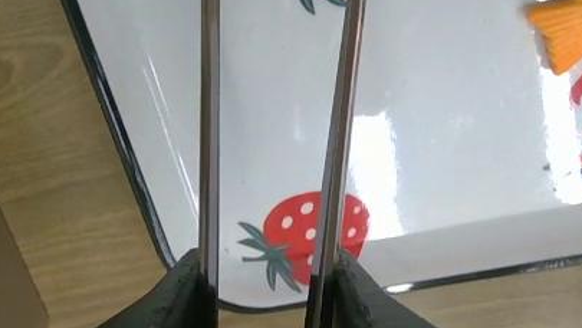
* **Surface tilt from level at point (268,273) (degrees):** 34
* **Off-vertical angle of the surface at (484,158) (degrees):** 89
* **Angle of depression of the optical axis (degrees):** 68
